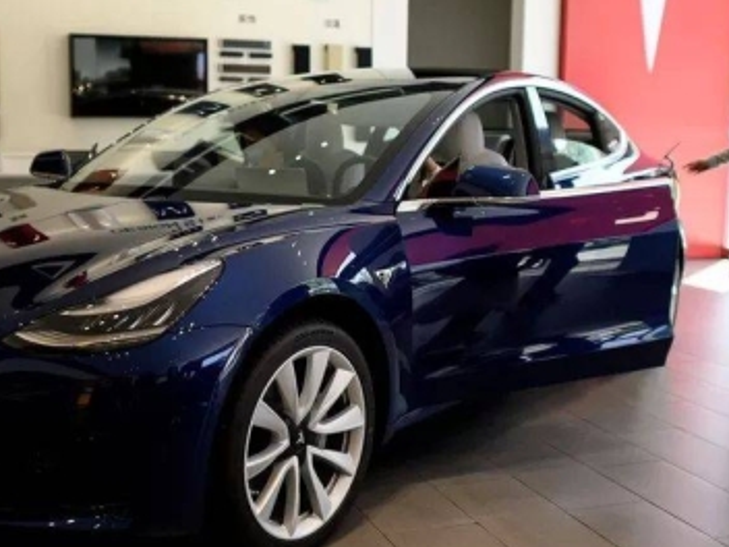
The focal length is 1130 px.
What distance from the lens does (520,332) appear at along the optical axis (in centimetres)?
354

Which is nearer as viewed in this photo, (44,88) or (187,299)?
(187,299)

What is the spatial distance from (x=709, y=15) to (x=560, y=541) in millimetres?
6849

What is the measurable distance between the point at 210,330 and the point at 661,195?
7.21 feet

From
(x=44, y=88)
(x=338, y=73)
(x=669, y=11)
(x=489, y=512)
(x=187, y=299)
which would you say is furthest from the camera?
(x=669, y=11)

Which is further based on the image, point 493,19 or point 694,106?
point 493,19

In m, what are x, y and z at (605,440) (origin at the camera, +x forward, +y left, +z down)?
(4.07, -0.88, 0.60)

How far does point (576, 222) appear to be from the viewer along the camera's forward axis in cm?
370

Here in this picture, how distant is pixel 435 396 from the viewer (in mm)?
3326

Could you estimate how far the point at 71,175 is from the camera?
12.2ft

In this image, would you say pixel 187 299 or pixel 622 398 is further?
pixel 622 398

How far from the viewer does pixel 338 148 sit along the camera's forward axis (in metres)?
3.42

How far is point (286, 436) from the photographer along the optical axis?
278cm

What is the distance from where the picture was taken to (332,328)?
9.46 ft

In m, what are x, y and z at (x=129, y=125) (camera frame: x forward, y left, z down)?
(7.25, 1.50, -0.95)

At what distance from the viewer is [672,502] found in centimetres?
343

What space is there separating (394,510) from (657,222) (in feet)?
4.98

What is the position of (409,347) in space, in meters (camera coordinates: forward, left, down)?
(3.16, -0.13, 0.21)

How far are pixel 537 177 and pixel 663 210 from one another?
25.6 inches

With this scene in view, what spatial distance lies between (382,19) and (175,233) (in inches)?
204

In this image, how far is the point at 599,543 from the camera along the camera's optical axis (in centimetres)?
308

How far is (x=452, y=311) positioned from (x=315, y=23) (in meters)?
4.62

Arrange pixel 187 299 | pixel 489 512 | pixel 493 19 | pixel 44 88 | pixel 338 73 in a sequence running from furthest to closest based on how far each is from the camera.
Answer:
pixel 493 19, pixel 44 88, pixel 338 73, pixel 489 512, pixel 187 299
